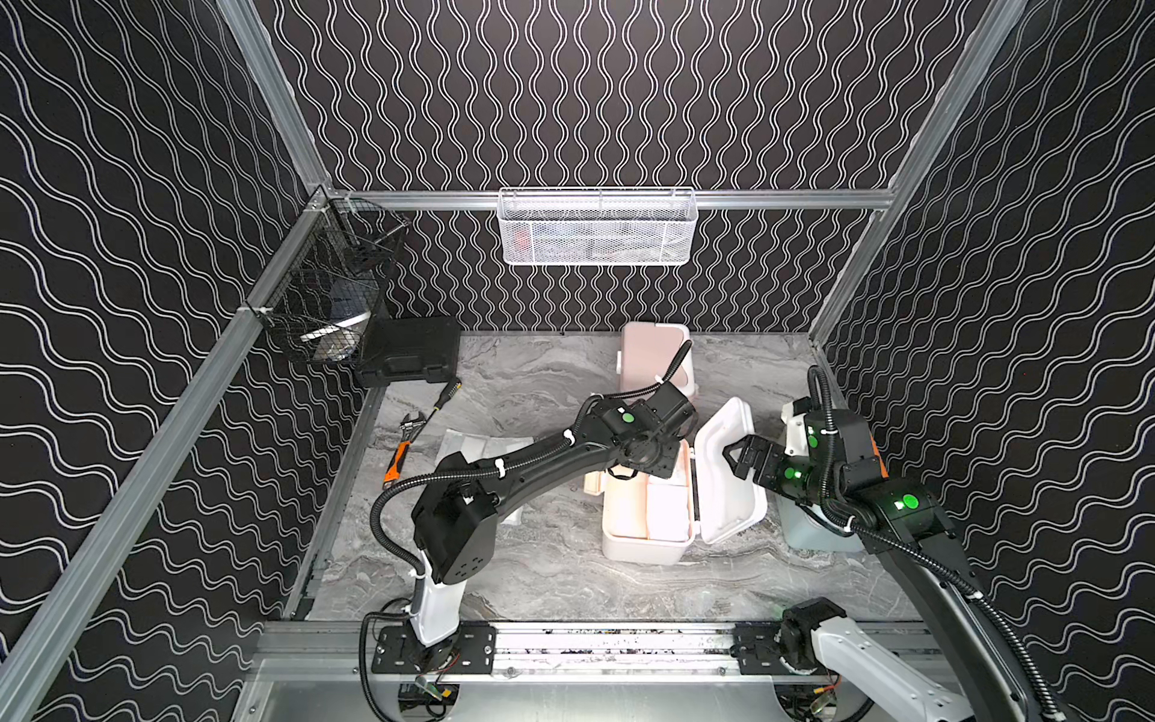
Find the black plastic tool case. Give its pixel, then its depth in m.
(402, 351), 1.125 m
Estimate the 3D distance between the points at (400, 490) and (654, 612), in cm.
56.1
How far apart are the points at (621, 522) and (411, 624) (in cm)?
34.8
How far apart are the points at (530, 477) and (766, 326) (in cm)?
98.7
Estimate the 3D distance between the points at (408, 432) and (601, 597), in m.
0.554
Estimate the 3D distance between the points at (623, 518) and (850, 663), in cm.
35.4
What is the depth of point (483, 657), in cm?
74.9
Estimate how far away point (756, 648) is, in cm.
75.3
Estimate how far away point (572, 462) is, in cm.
53.3
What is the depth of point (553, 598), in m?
0.818
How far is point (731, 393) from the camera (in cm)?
110.6
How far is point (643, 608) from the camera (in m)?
0.807
